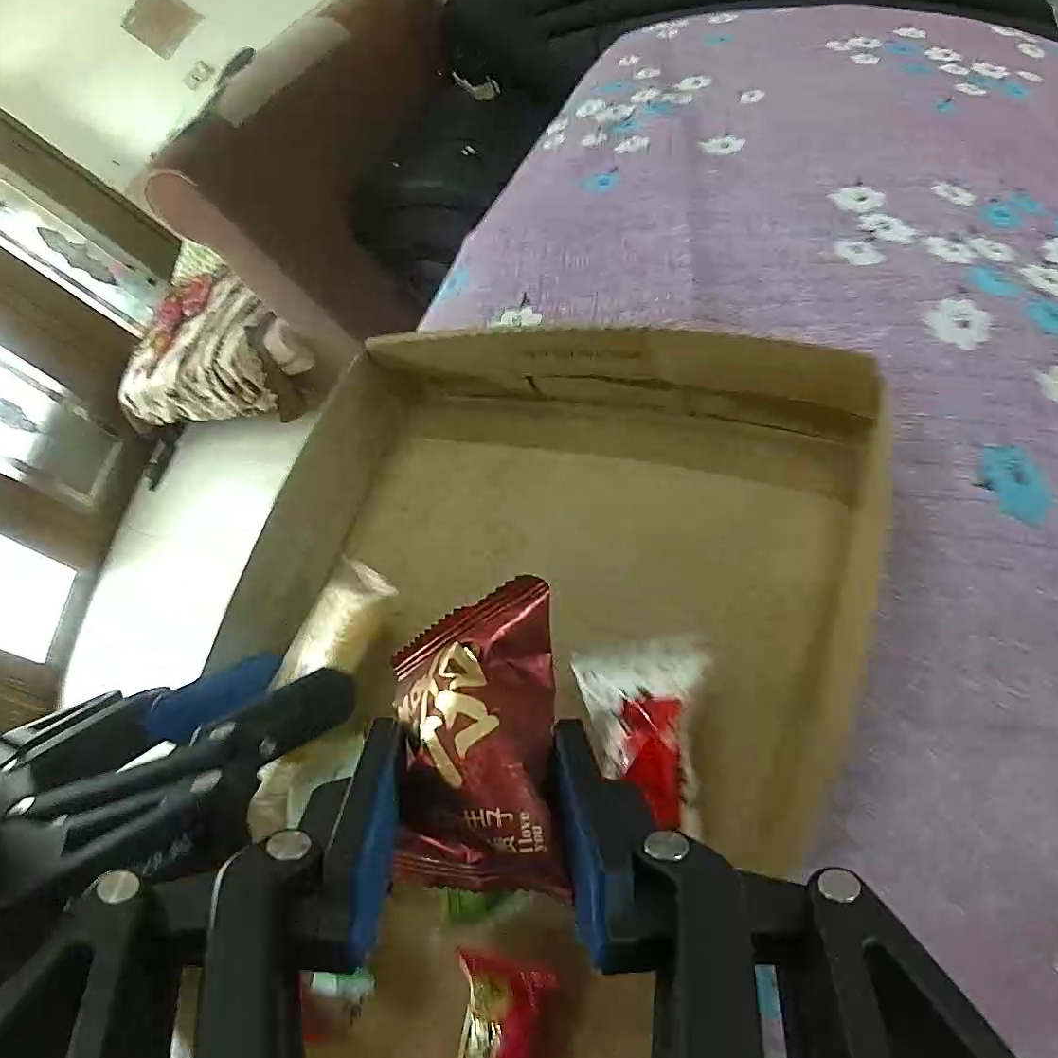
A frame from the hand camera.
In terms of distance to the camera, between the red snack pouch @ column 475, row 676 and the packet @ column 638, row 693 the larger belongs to the packet.
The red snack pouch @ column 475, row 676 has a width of 2.5 cm.
